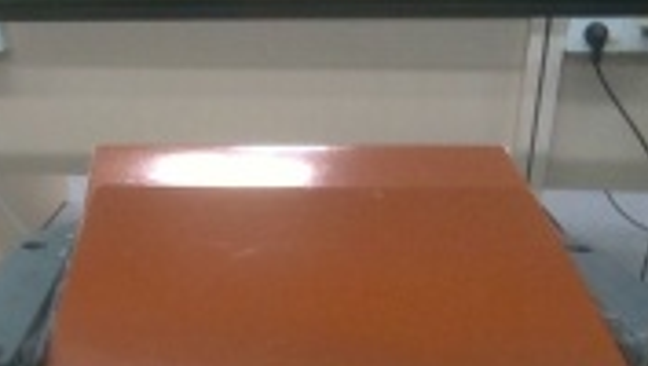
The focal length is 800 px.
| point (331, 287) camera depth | 0.08 meters |
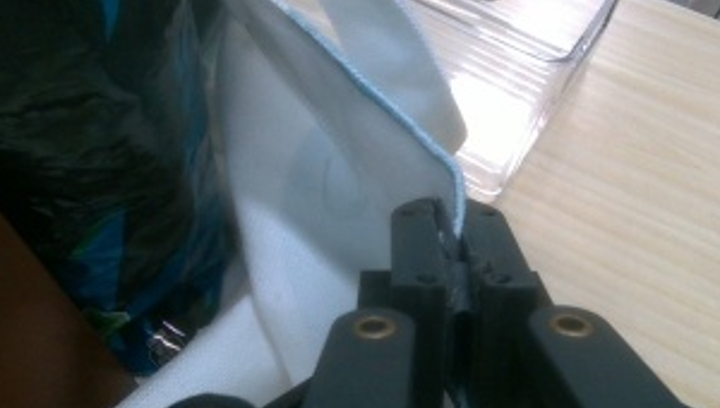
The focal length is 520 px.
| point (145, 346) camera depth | 0.17 meters |
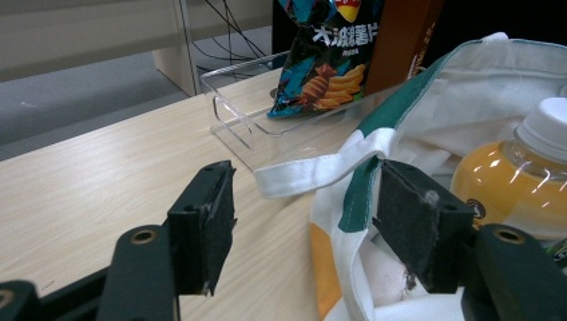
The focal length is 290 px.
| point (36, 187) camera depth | 0.31 meters |
